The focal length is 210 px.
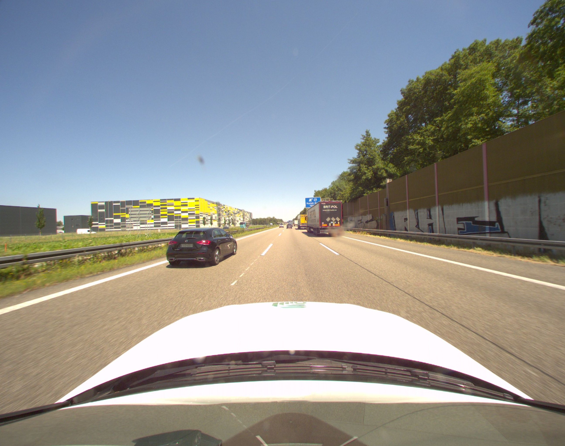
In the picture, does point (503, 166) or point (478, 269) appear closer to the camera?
point (478, 269)

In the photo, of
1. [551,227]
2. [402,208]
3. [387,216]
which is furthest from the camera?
[387,216]

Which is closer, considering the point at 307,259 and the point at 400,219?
the point at 307,259

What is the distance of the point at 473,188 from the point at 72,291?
61.8 ft

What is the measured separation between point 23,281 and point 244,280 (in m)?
6.14

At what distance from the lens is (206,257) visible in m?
8.67

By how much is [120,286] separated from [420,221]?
20.7 m

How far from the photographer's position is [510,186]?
10.9 meters

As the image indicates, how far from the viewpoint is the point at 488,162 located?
12.1m

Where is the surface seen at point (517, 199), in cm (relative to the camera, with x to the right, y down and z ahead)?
(1158, -112, 1060)

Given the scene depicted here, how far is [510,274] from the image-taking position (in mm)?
5974

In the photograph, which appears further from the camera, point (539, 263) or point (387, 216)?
point (387, 216)

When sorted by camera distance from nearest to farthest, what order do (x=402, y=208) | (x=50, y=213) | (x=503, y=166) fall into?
(x=503, y=166) < (x=402, y=208) < (x=50, y=213)

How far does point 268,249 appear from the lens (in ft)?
41.6

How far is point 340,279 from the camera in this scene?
5.78 m

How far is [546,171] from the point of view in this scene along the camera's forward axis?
9.35 meters

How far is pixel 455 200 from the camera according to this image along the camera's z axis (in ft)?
47.7

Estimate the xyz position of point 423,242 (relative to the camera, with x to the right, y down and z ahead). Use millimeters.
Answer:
(9714, 1486, 15020)

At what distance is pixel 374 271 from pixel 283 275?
2836 millimetres

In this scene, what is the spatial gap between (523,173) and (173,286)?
15.7 meters

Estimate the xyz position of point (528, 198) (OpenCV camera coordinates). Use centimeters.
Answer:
(1156, -110, 1011)

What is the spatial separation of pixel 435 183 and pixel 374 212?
51.1 feet

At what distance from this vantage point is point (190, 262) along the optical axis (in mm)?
6090
